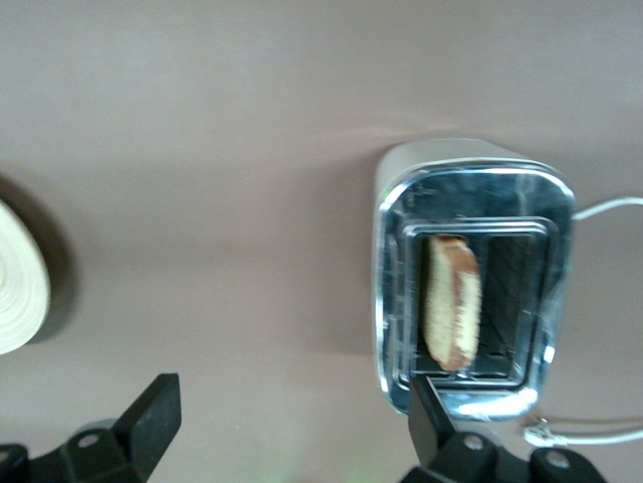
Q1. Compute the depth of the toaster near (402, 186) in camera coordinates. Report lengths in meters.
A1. About 0.297 m.

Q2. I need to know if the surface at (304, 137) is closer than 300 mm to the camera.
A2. No.

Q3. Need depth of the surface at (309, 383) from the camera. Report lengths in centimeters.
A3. About 59.7 cm.

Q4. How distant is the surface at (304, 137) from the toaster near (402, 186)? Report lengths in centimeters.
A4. About 20.7 cm.

